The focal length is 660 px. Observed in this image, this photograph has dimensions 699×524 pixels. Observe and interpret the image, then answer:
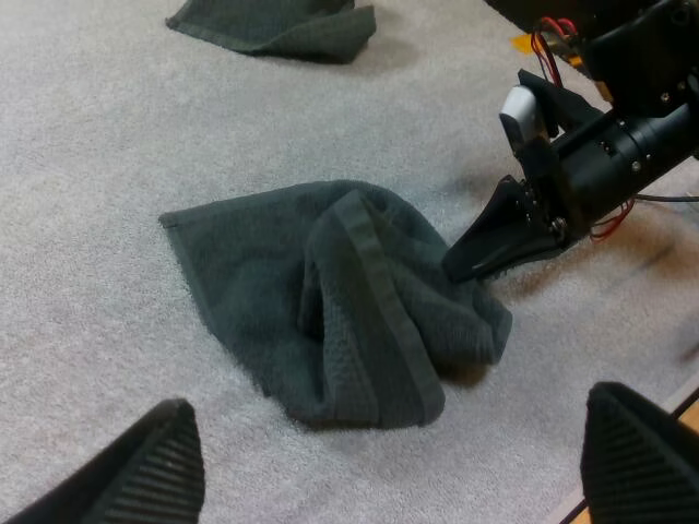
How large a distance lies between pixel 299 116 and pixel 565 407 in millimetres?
333

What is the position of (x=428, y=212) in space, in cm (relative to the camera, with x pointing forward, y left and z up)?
(54.6, -5.4, 5.1)

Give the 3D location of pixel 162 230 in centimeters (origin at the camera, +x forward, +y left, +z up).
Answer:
(48.3, 14.6, 3.1)

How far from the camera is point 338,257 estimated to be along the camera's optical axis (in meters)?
0.408

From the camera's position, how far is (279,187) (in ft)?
1.750

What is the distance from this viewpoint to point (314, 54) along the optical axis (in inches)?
25.51

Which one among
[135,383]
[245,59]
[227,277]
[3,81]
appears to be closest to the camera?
[135,383]

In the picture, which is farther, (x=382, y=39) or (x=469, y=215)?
(x=382, y=39)

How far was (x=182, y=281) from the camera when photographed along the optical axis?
45.8cm

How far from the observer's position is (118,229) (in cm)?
47.6

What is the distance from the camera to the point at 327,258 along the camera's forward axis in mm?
409

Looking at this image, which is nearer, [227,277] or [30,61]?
[227,277]

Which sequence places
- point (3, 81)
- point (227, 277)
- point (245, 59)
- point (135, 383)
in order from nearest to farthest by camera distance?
point (135, 383) → point (227, 277) → point (3, 81) → point (245, 59)

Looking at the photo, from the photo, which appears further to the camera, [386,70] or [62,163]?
[386,70]

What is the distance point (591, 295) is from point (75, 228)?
386mm

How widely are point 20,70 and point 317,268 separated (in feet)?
1.119

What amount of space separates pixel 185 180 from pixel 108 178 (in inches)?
2.18

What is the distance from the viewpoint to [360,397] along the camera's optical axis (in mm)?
405

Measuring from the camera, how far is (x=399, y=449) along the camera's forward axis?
40.9 centimetres

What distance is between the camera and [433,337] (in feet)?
1.434

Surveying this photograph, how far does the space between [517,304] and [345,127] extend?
22.4cm

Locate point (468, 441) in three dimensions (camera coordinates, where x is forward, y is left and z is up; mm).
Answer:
(422, -66, -106)

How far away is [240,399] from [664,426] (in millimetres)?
350
